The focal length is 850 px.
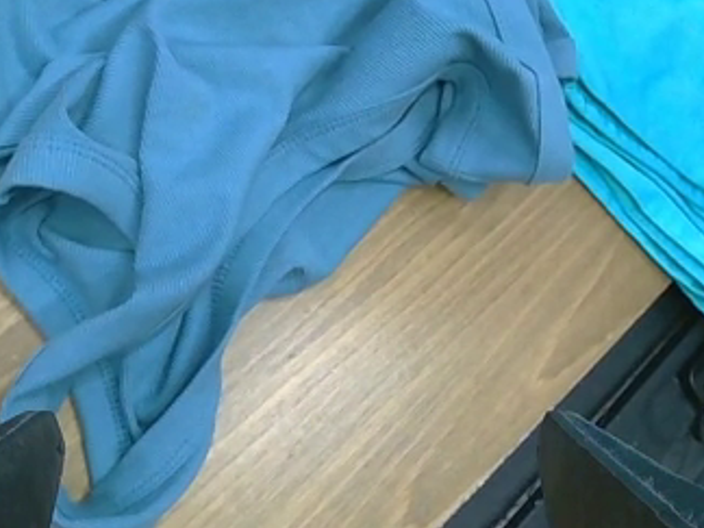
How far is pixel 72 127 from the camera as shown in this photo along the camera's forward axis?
0.985 ft

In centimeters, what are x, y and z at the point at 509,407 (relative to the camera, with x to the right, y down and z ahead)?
(7.9, 7.2, 42.6)

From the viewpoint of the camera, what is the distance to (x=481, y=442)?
1.361ft

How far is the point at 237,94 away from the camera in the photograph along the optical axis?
0.340 meters

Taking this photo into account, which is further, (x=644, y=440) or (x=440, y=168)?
(x=644, y=440)

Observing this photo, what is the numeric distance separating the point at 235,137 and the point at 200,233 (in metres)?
0.043

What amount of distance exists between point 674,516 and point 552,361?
14.03 inches

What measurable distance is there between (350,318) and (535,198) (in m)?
0.129

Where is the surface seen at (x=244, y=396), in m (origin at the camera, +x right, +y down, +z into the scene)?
(-0.046, 0.057, 0.362)

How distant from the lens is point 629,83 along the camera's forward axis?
46.1 cm

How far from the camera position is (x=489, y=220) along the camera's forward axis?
43.7 centimetres

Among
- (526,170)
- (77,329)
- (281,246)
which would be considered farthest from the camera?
(526,170)

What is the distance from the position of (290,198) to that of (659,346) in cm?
24.8

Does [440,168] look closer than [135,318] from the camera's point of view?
No

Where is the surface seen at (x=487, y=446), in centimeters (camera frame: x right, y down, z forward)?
(6.7, 9.0, 41.6)

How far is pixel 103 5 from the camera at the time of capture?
13.21 inches

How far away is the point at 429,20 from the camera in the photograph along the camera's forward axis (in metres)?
0.350

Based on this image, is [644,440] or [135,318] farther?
[644,440]

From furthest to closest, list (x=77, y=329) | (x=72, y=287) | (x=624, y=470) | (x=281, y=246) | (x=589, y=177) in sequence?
1. (x=589, y=177)
2. (x=281, y=246)
3. (x=72, y=287)
4. (x=77, y=329)
5. (x=624, y=470)

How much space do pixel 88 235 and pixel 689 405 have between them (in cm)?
34.6

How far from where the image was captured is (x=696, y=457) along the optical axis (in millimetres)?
476

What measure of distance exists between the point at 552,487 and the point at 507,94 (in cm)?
25.7

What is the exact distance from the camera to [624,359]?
47.0 centimetres
